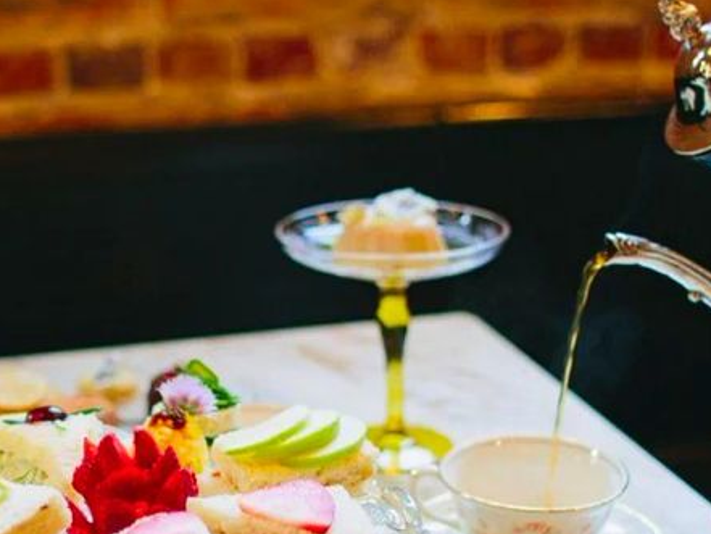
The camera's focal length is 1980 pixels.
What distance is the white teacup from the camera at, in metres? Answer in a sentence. From the viewpoint of this photo, the white teacup is 1.139 m away.
